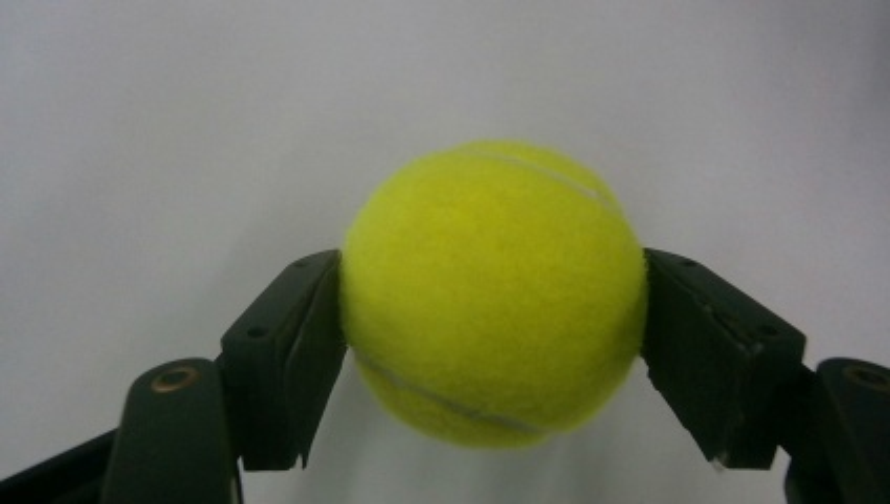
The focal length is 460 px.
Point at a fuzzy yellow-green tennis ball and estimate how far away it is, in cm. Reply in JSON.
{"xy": [492, 267], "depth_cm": 6.9}
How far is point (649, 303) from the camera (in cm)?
8.3
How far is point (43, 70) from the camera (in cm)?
15.3
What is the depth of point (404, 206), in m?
0.07
